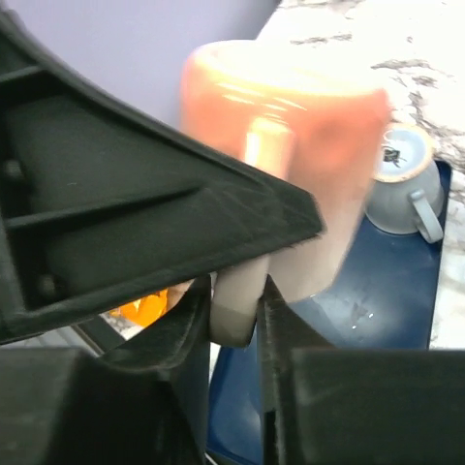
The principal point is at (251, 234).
Could you estimate how far the mug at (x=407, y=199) is from the gripper's fingertips in each direction? Please give signed x, y, z in mm, where the axes are x right, y down, z forward.
(156, -54, 215)

